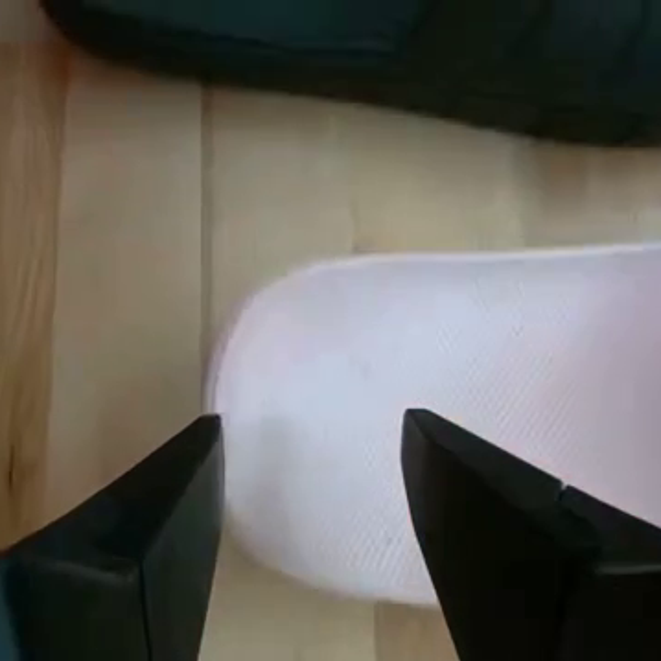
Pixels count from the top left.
Splitting the photo into two halves along a vertical line through the gripper, is the black slide @ (573, 70) missing from the left or right part? left
To hold on to the pink slide @ (641, 361) with a single half-width crop, which side should I cut away, right or left? left
Turn this picture through a half turn: is the pink slide @ (641, 361) then on the right or left of it? left
